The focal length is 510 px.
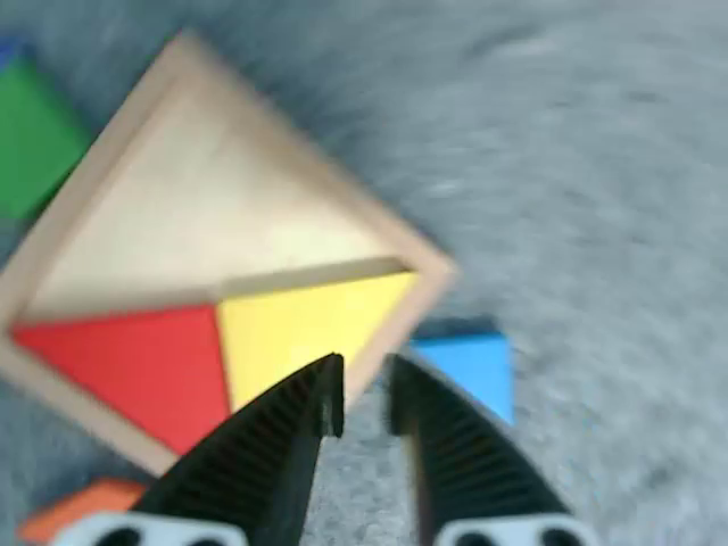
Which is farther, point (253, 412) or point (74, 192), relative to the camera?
point (74, 192)

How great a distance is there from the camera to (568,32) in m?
0.178

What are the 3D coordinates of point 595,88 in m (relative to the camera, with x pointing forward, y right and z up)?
(0.182, 0.077, 0.065)

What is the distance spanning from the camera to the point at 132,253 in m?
0.177

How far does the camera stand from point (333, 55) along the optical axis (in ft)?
0.574

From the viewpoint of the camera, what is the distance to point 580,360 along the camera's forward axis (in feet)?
0.636

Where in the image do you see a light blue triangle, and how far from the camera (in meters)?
(469, 366), 0.183 meters

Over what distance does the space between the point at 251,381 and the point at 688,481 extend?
6.83 inches

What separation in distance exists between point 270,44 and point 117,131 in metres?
0.057

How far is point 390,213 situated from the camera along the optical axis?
0.176 meters

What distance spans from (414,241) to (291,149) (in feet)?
0.172

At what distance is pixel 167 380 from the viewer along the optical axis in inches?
6.95

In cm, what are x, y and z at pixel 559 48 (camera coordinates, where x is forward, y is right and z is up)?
(17.9, 6.3, 7.8)

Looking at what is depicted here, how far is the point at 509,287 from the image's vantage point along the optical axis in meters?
0.189

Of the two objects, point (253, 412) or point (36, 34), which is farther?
point (36, 34)

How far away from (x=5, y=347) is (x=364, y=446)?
0.421 ft

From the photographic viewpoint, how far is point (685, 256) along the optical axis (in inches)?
7.54

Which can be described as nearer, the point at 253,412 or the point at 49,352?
the point at 253,412
